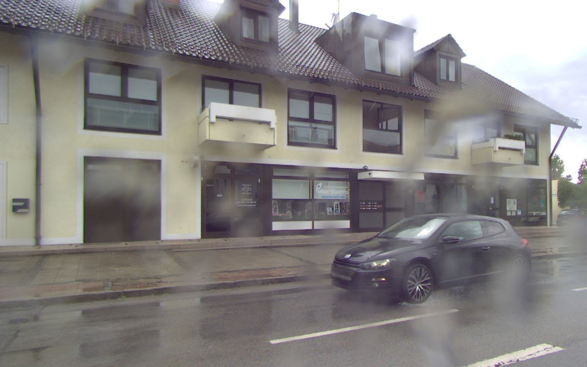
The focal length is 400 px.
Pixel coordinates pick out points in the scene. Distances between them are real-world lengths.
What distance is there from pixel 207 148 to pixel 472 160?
43.0 ft

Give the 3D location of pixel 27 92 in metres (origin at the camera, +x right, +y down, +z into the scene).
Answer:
(-7.64, -2.51, 12.32)

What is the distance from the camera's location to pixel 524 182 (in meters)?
23.1

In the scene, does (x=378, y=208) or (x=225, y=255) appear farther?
(x=378, y=208)

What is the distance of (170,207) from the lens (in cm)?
1368

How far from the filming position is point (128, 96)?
43.9ft

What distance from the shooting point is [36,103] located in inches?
482

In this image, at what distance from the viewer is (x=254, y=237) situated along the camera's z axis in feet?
44.1

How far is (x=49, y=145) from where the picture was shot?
1244 centimetres

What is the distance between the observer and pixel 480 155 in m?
18.9

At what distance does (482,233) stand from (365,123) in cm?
1410

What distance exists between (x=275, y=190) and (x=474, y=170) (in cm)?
1086

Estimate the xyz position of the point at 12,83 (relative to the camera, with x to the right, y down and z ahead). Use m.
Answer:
(-7.95, -2.71, 12.15)

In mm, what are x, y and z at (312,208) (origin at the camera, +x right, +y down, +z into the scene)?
(985, 1174, 19592)

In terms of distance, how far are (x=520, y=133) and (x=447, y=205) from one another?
10.7m

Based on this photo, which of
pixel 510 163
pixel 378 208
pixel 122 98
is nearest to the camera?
pixel 122 98

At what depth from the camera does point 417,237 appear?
6442 mm

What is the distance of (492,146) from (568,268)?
37.9 feet

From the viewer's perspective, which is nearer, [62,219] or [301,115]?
[62,219]

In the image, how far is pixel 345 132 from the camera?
54.6 feet

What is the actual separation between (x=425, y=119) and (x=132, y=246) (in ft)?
46.2

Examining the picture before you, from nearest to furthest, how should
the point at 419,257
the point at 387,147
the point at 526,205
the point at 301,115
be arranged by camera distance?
the point at 419,257 < the point at 301,115 < the point at 387,147 < the point at 526,205

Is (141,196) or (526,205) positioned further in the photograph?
(526,205)
